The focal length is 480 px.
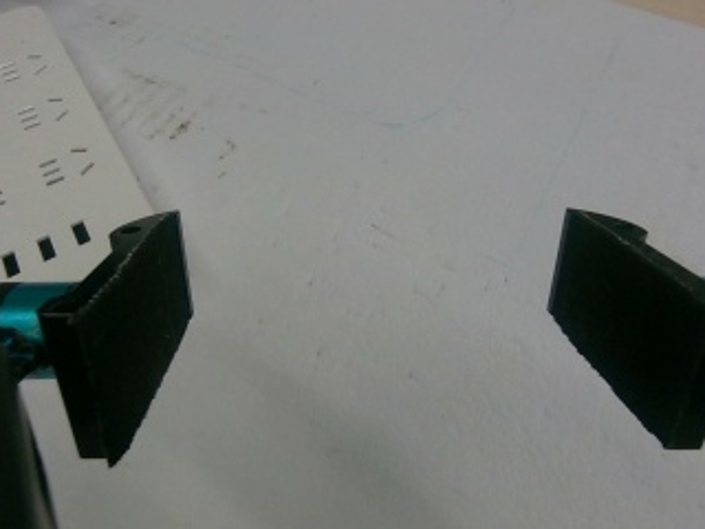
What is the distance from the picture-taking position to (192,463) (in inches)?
6.79

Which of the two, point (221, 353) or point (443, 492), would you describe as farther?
point (221, 353)

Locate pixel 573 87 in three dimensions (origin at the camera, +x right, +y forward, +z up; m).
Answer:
(0.133, 0.293, 0.107)

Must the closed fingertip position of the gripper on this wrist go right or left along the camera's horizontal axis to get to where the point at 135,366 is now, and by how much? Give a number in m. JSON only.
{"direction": "left", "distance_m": 0.042}

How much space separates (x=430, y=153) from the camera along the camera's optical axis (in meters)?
0.26

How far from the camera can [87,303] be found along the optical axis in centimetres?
6.9

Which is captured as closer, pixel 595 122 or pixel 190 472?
pixel 190 472

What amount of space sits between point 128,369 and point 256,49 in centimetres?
27.8

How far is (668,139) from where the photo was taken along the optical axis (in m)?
0.27

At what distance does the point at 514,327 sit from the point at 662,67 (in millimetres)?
219

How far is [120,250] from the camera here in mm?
85

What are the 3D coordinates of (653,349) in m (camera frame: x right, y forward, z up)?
(0.050, 0.082, -0.014)

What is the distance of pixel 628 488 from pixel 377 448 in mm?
90

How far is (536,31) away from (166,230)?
31.4 centimetres

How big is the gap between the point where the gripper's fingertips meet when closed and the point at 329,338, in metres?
0.09

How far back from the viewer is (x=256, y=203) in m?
0.24

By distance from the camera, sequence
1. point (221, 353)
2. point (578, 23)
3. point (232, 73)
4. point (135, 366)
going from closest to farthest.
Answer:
point (135, 366)
point (221, 353)
point (232, 73)
point (578, 23)

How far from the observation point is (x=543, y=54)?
1.015 ft

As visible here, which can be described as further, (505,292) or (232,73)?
(232,73)

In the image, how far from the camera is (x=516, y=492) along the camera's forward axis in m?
0.17

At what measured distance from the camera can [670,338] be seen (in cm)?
7.9

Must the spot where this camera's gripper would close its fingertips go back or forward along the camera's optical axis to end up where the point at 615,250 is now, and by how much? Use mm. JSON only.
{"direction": "back", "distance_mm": 23}

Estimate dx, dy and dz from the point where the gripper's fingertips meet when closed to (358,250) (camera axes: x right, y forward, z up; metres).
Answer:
(-0.002, 0.112, 0.013)

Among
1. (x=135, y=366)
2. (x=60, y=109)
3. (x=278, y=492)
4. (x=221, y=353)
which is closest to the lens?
(x=135, y=366)

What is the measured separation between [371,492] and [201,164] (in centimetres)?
18.0

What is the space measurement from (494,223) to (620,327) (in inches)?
5.88

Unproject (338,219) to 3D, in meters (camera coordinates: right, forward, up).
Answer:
(-0.007, 0.234, 0.022)
